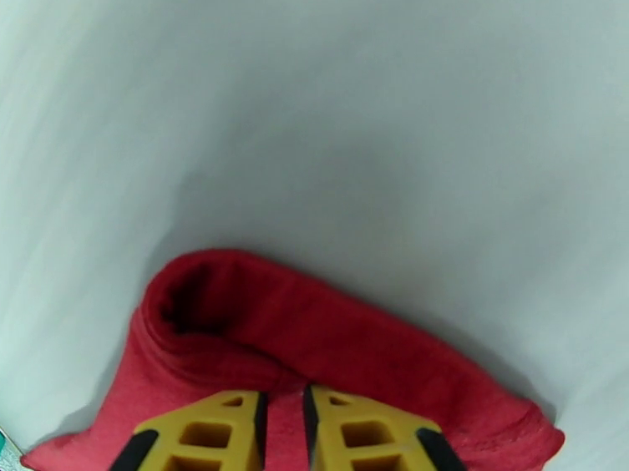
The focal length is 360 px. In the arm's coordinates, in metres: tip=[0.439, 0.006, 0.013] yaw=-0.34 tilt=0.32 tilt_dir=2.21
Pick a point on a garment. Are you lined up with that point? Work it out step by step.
Garment: pixel (226, 320)
Going straight down, the gripper lands at: (302, 395)
Gap right in the picture ≈ -0.018 m
Gap up in the picture ≈ 0.027 m
Picture right, in the arm's axes = (cos(yaw), sin(yaw)) = (cos(-0.34), sin(-0.34)) = (0.943, -0.333)
Picture up, in the arm's axes = (-sin(yaw), cos(yaw)) = (0.333, 0.943)
Move = gap right · picture right + gap up · picture up = -0.018 · (0.943, -0.333) + 0.027 · (0.333, 0.943) = (-0.008, 0.031) m
New position = tip + move = (0.439, 0.006) + (-0.008, 0.031) = (0.431, 0.037) m
Distance to move = √((-0.008)² + 0.031²) = 0.032 m
Lined up (within 0.02 m)? 0.032 ≥ 0.02, so no
